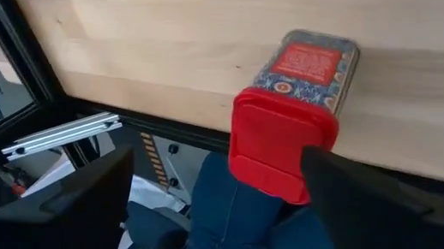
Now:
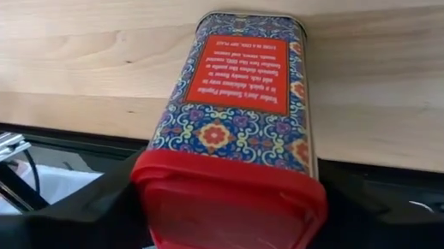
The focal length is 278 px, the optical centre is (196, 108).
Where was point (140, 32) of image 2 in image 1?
[254, 46]
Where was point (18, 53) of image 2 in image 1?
[149, 50]
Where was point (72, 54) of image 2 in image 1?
[193, 56]
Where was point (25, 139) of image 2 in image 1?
[118, 120]
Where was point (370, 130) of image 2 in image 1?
[421, 142]
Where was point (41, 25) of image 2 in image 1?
[178, 33]
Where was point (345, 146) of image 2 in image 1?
[398, 154]
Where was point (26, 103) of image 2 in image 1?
[135, 89]
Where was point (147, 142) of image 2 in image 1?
[227, 134]
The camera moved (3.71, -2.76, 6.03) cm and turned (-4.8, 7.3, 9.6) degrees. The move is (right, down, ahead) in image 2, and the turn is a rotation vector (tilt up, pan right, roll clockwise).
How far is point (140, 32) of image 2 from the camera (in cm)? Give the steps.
In image 1: (254, 46)
Lens distortion: small
Corrected for the turn = (254, 46) rotated by (4.8, -7.3, -9.6) degrees = (206, 16)
Parallax in x = 206 − 140 = 66 px
Pixels from centre = 206 − 196 = 10 px
Depth = (focal length × move right − pixels from centre × move ahead) ÷ parallax = (278 × 3.71 − 10 × 6.03) ÷ 66 = (1031.38 − 60.3) ÷ 66 = 971.08 ÷ 66 = 14.7 cm
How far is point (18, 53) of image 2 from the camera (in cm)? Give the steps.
In image 1: (149, 50)
Lens distortion: small
Corrected for the turn = (149, 50) rotated by (4.8, -7.3, -9.6) degrees = (99, 35)
Parallax in x = 99 − 18 = 81 px
Pixels from centre = 99 − 196 = -97 px
Depth = (focal length × move right − pixels from centre × move ahead) ÷ parallax = (278 × 3.71 − (-97) × 6.03) ÷ 81 = (1031.38 − (-584.91)) ÷ 81 = 1616.29 ÷ 81 = 20.0 cm
